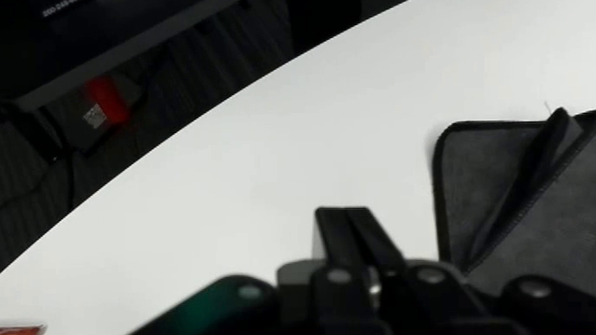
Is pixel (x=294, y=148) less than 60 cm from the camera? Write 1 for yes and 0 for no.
1
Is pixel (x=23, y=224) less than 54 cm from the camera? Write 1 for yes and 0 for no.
0
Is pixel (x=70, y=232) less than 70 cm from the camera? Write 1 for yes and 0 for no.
1
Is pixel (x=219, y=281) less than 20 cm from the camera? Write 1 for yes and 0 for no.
1
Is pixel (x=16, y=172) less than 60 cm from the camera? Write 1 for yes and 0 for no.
0
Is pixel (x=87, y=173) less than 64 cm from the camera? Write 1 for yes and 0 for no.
0
